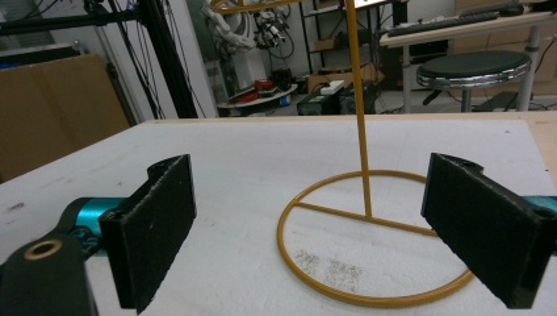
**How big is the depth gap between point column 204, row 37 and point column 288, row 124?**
approx. 7.9 feet

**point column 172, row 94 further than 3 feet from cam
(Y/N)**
Y

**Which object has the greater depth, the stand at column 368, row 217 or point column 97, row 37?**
point column 97, row 37

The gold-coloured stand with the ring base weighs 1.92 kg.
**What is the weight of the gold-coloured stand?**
The gold-coloured stand weighs 1.92 kg.

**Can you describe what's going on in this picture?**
Two black gripper pads frame a white tabletop, where a gold-coloured stand with a round ring base and a thin upright post is standing. Behind the table there is a white robot arm, some shelving, a round black stool and a desk with a keyboard on it. A large brown cardboard panel is off to the left.

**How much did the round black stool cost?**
I can't tell what the stool cost from a photo.

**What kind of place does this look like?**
It looks like a robotics lab or workshop, with a robot arm and equipment in the background.

